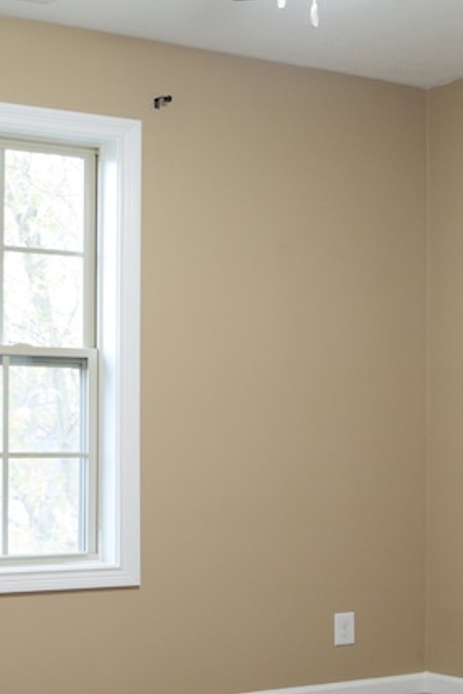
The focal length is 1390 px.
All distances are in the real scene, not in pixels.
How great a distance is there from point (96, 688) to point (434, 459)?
72.3 inches

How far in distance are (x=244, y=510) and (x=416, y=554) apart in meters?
0.92

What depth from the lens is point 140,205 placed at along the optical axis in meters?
5.27

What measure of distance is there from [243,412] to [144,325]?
55cm

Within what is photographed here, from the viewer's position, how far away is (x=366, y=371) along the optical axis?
584 centimetres

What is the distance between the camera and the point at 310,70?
227 inches

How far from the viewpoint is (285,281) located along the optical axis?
5628 mm

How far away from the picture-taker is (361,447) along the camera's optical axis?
19.0ft

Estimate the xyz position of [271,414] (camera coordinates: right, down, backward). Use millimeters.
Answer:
(157, 269, -5542)

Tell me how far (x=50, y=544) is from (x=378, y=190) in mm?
2058

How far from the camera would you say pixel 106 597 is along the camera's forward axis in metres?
5.06

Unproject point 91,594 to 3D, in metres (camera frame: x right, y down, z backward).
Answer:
(-0.51, 0.90, -5.03)

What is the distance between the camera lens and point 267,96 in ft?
18.5

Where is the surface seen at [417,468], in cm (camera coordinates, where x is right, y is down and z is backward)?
(80, 52, -597)

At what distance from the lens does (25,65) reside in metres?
5.07

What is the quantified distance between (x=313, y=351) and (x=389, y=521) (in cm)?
81

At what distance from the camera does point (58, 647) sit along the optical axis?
16.2 feet

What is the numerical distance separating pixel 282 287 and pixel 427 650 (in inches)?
66.4
